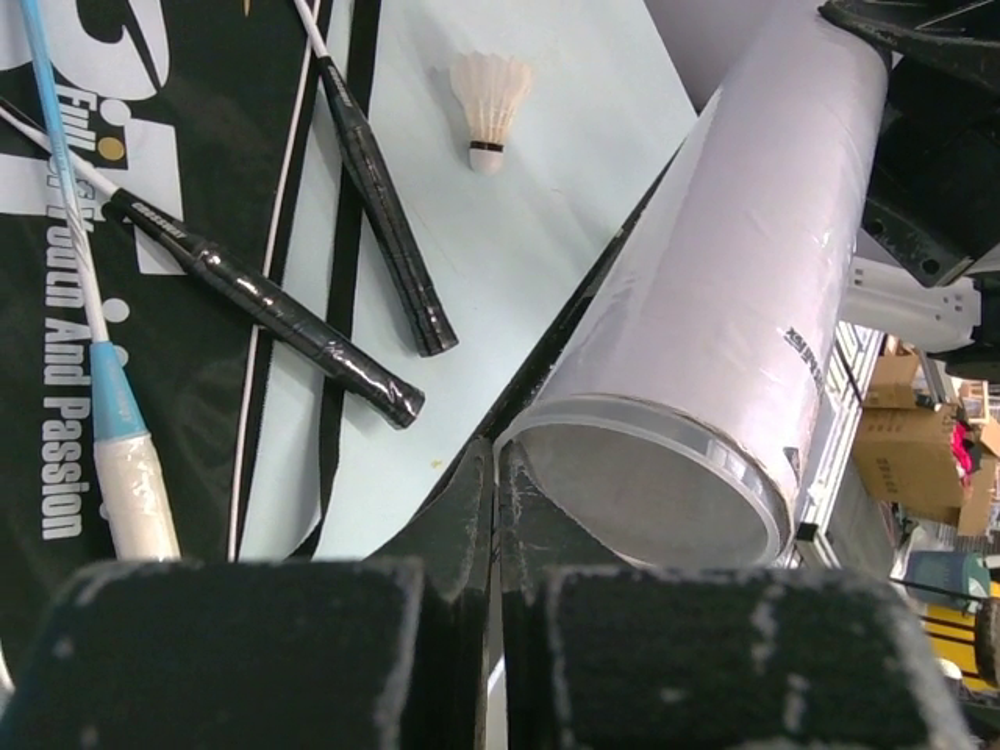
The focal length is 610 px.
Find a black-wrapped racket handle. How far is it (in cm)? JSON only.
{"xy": [275, 311], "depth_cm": 35.1}
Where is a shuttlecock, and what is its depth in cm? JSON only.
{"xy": [491, 85], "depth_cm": 45.5}
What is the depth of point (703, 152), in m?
0.20
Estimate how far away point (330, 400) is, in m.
0.40
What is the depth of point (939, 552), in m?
3.88
